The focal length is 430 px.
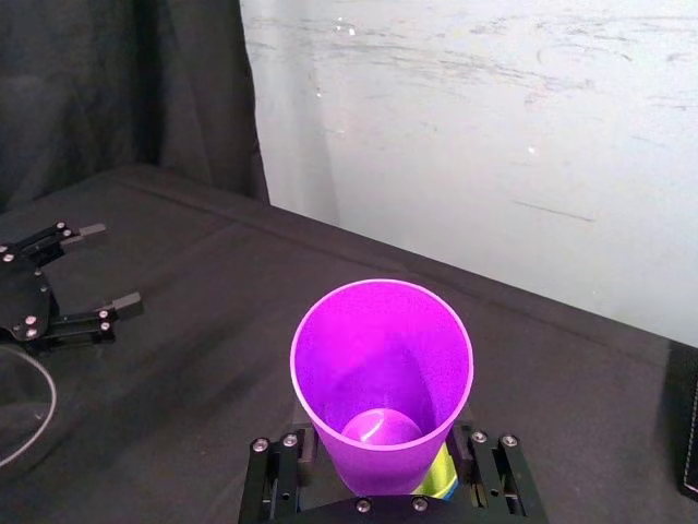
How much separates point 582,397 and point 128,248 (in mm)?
538

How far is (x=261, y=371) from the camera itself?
15.20 inches

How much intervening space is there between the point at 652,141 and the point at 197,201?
62.1cm

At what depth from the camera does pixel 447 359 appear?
162mm

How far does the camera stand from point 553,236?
677 millimetres

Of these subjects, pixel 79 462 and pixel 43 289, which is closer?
pixel 43 289

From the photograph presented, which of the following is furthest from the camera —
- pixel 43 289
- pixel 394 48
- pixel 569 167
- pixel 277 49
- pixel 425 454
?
pixel 277 49

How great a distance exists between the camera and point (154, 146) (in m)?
0.807

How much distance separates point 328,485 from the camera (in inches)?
11.90

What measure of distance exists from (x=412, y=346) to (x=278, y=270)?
0.346 meters

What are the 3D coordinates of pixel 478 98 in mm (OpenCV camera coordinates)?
(185, -252, 634)

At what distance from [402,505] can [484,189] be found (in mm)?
652

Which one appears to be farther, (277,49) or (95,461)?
(277,49)

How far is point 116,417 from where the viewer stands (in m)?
0.355

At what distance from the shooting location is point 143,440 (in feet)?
1.105

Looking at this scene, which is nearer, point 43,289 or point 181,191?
point 43,289

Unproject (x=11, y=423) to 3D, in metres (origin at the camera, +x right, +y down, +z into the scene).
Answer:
(-0.283, 0.128, 0.353)

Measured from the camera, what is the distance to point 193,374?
15.22 inches

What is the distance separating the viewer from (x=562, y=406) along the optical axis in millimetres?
341

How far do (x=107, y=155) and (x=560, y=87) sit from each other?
0.717 metres

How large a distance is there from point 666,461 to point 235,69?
2.525 feet

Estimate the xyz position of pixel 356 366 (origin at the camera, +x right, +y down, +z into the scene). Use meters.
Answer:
(0.001, 0.041, 0.181)

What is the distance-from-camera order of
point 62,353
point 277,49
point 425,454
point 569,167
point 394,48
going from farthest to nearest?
point 277,49
point 394,48
point 569,167
point 62,353
point 425,454
